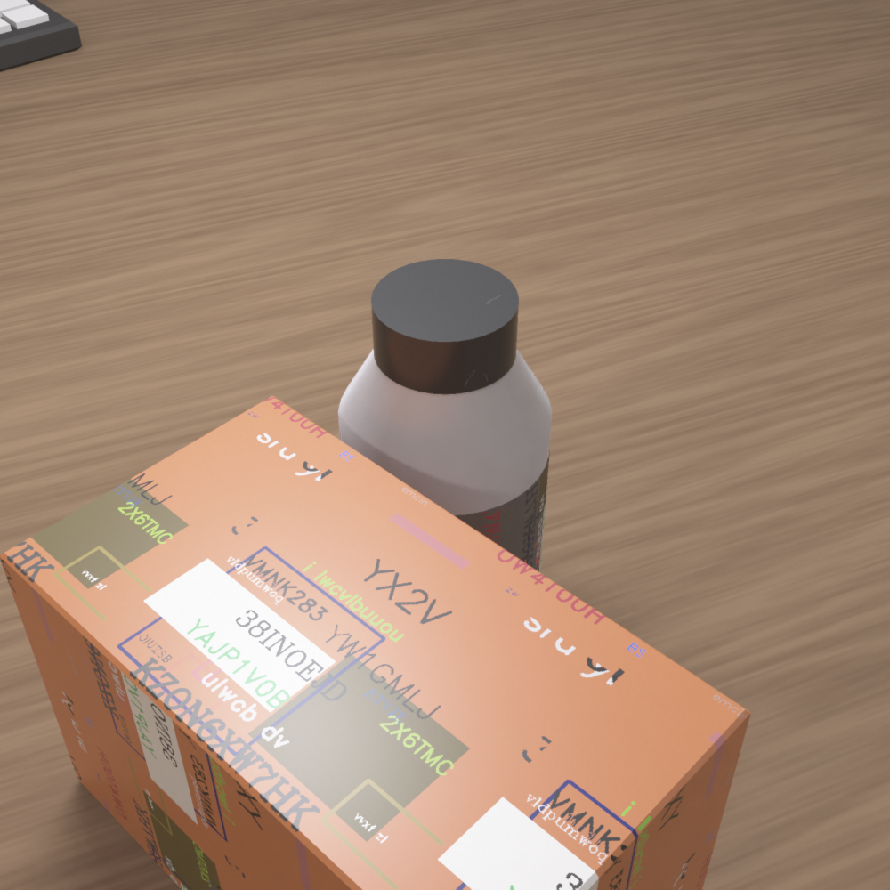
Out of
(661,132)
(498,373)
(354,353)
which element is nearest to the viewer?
(498,373)

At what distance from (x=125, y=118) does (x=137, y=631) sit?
1.207ft

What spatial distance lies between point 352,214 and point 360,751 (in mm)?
302

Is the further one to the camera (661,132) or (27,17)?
(27,17)

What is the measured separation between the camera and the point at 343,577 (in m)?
0.21

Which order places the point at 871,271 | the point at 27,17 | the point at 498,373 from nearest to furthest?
the point at 498,373, the point at 871,271, the point at 27,17

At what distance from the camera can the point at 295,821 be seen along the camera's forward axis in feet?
0.58

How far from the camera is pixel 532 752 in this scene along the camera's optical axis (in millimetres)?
185

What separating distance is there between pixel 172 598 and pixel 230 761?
3.7cm

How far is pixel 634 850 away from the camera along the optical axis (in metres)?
0.18

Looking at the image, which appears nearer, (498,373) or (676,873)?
(676,873)

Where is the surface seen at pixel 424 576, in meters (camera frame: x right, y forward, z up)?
(-0.004, 0.213, -0.024)

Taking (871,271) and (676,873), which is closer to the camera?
(676,873)

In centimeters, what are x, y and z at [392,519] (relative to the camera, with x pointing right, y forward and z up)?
(-1.0, 22.4, -1.4)

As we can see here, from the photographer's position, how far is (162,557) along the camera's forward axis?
0.22 metres

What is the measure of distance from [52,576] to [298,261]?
0.23 metres

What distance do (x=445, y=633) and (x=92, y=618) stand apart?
61 mm

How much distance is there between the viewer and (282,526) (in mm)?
223

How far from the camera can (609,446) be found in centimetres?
35.2

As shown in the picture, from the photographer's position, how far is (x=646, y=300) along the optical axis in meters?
0.41

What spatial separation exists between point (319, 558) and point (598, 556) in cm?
12.0

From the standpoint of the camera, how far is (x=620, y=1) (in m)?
0.62

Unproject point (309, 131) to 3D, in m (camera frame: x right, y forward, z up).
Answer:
(-0.058, 0.507, 0.134)
